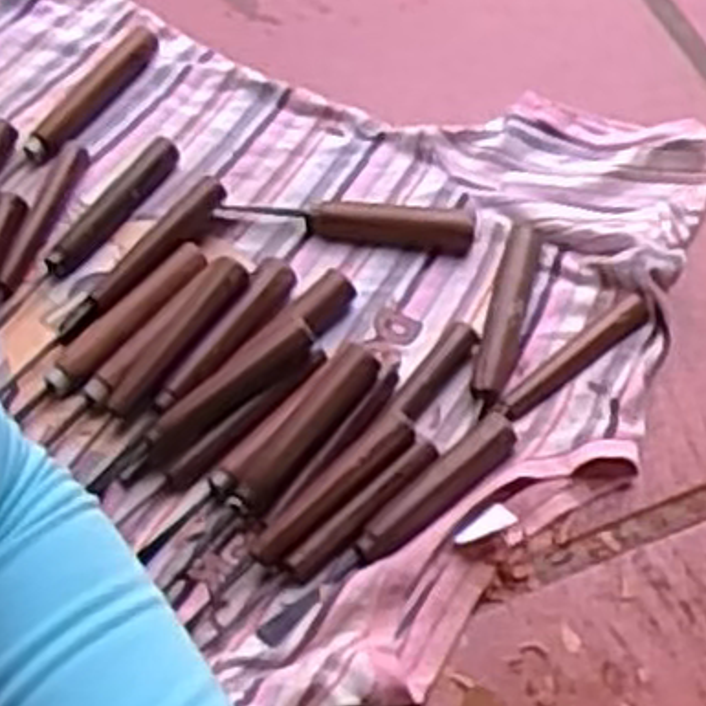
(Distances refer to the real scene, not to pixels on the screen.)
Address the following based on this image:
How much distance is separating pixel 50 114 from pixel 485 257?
0.31m

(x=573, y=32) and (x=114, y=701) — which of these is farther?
(x=573, y=32)

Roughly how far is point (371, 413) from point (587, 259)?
0.568 feet

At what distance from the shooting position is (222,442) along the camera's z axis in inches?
29.08

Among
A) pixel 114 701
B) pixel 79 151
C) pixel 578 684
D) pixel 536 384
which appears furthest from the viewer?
pixel 79 151

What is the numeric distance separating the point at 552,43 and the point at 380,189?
17.1 centimetres

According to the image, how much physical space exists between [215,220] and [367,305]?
0.382 ft

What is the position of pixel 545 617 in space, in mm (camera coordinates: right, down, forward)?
(100, 137, 703)

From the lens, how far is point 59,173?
2.809 feet

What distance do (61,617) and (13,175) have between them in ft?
1.83

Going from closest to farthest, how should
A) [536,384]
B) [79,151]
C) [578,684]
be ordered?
[578,684], [536,384], [79,151]

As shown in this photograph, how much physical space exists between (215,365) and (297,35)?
0.969 feet

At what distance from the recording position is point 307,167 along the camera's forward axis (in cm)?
86.4

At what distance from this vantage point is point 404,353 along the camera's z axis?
78.2 cm

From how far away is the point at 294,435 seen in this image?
2.414ft

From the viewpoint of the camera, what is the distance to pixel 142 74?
91.2cm

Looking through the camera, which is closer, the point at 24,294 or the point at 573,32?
the point at 24,294

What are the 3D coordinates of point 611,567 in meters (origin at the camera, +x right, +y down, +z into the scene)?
(0.137, 0.114, 0.719)

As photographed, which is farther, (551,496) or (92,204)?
(92,204)

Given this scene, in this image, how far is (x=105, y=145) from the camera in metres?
0.87

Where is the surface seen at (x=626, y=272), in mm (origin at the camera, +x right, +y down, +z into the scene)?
(161, -48, 789)

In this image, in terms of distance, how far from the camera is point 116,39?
0.93 metres

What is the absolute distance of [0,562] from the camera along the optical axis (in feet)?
1.21
